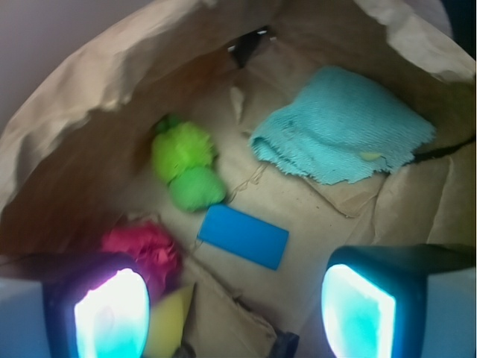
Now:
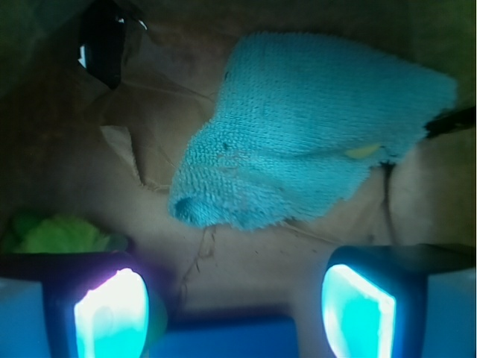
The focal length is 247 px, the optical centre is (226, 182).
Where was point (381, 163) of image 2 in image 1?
[381, 170]
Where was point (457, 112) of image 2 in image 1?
[434, 149]
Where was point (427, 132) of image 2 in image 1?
[413, 157]
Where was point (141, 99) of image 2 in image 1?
[253, 80]
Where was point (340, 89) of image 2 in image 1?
[367, 112]
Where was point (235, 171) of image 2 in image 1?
[290, 138]
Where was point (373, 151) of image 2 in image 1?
[376, 157]
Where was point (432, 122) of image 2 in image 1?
[419, 153]
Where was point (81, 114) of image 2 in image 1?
[217, 76]
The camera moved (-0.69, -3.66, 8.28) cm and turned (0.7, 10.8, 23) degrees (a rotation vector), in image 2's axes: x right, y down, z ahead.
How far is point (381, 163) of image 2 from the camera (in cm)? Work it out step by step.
Same point in image 1: (381, 170)
Lens distortion: too large to triangulate
Depth ≈ 12.5 cm
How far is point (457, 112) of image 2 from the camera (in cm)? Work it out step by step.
Same point in image 1: (434, 149)
Lens distortion: too large to triangulate
Depth ≈ 8.9 cm
